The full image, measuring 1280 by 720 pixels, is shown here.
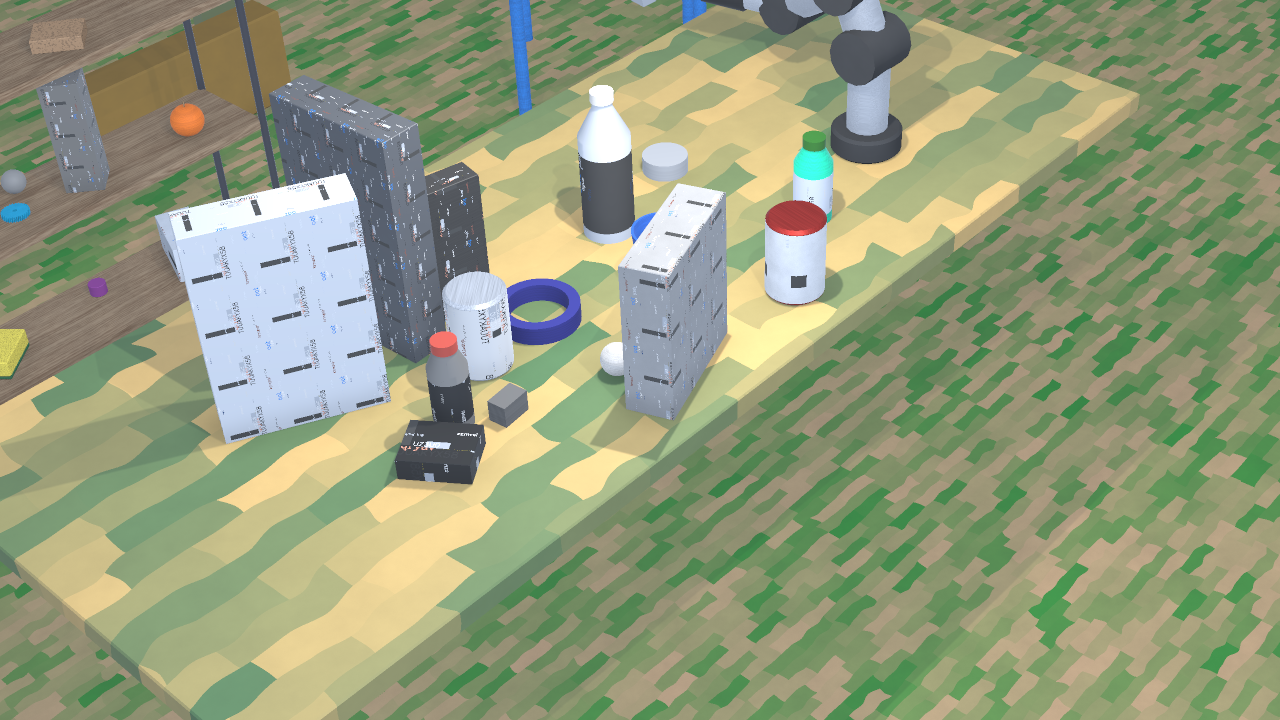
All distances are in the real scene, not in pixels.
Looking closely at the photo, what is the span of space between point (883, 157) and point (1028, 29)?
1792mm

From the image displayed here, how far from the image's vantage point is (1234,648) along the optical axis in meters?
2.49

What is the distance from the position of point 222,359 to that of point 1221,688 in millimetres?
1469

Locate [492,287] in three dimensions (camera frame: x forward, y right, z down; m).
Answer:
(1.975, -0.169, -0.083)

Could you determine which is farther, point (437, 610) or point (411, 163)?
point (411, 163)

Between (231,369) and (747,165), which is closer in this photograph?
(231,369)

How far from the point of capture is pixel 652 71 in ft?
8.46

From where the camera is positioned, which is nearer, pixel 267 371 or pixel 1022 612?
pixel 267 371

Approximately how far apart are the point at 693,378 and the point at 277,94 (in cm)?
57.2

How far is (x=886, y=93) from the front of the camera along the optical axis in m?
2.32

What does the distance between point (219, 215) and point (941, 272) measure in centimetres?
175.7

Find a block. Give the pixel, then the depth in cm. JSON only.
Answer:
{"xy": [507, 405], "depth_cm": 193.7}

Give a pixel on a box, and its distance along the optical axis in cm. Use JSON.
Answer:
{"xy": [384, 195], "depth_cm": 190.7}

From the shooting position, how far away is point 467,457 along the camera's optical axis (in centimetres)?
186.9

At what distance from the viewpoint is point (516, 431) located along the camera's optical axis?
6.378 feet

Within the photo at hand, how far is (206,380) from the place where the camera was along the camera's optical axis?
6.688 ft

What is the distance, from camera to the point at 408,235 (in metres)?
1.95

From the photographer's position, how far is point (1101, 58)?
3859mm

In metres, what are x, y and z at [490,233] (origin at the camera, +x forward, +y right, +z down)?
(2.258, -0.196, -0.166)
